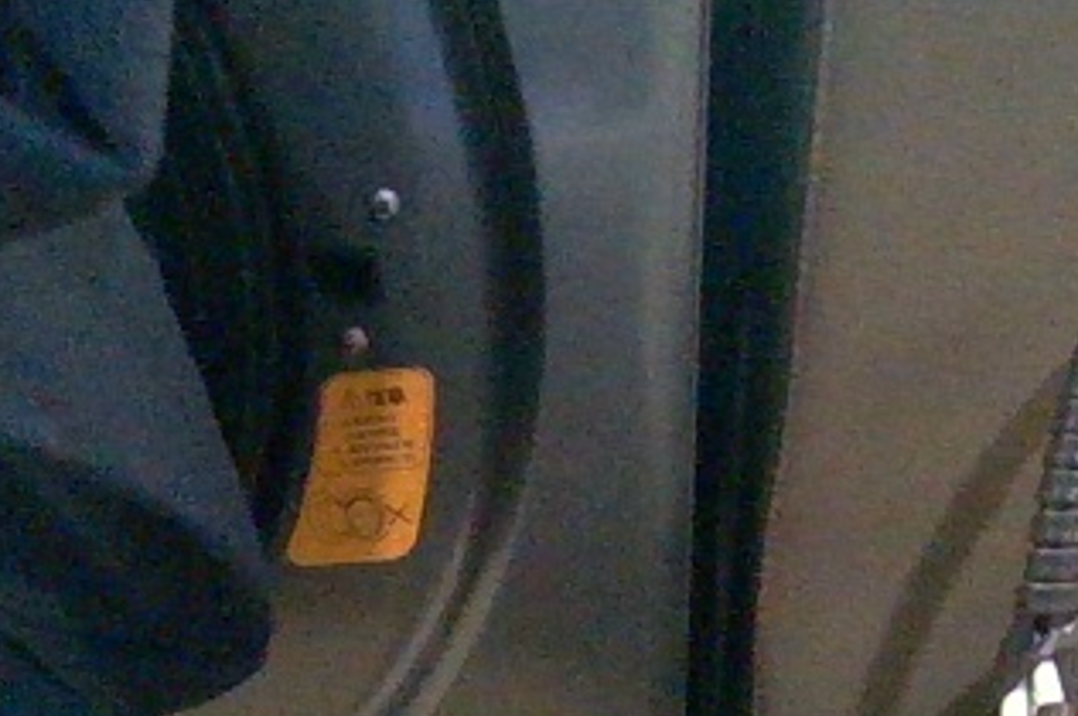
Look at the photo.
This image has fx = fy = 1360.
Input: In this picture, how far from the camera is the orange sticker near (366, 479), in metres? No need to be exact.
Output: 0.37
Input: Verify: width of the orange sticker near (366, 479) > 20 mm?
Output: Yes.
